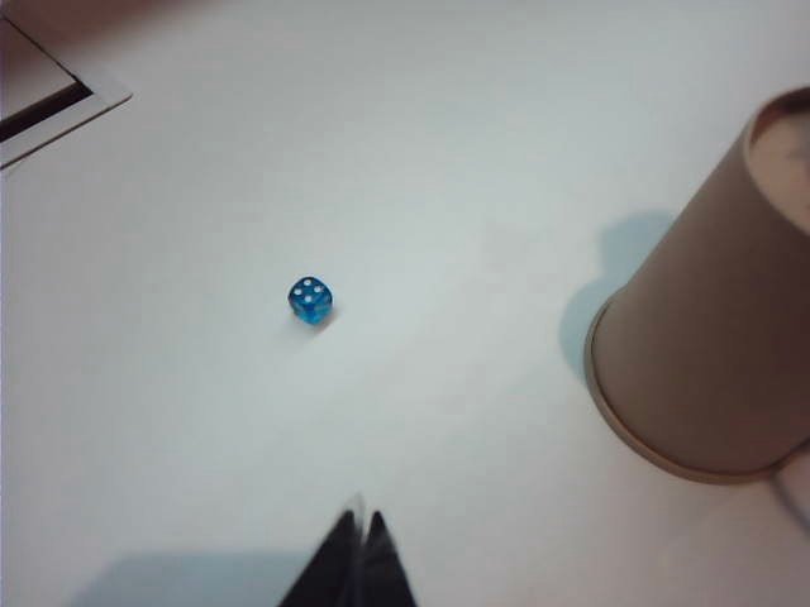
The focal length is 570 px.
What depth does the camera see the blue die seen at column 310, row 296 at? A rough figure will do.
8 inches, roughly.
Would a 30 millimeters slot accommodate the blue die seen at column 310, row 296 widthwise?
Yes
